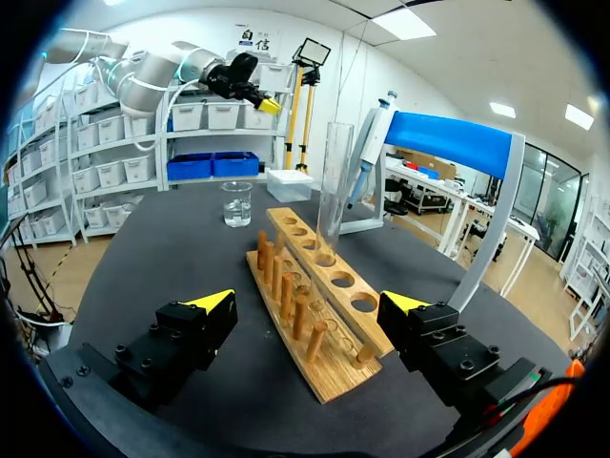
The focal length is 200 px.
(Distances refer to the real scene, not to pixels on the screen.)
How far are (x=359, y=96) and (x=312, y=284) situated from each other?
9.897 ft

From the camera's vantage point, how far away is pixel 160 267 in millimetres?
252

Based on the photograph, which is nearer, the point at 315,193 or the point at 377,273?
the point at 377,273

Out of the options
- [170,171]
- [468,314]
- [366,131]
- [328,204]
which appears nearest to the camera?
[328,204]

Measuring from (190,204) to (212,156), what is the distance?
1566mm

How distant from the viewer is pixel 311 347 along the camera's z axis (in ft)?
0.472

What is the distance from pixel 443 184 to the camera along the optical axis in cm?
155.3

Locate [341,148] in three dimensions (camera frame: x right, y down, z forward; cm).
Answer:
(2.4, -5.6, 14.2)

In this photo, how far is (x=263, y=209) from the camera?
1.654 feet

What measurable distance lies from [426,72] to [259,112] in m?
3.278

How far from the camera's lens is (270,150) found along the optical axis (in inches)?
88.95

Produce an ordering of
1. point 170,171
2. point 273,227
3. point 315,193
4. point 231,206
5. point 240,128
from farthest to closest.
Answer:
point 240,128 > point 170,171 > point 315,193 > point 273,227 > point 231,206

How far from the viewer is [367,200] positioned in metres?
2.452

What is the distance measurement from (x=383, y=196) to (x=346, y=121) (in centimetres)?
252.9

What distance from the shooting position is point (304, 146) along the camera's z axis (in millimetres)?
1962

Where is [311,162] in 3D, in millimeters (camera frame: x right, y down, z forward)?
(27, -792, 2581)

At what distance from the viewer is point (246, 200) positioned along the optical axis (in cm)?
39.1

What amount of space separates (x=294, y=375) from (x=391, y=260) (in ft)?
0.888

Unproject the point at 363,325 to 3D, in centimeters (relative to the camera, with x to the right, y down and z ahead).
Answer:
(3.8, 7.2, 12.3)

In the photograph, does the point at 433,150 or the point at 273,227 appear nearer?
the point at 433,150

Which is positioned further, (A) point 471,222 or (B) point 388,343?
(A) point 471,222

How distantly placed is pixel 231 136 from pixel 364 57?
228.0 centimetres

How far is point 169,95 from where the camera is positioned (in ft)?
3.685
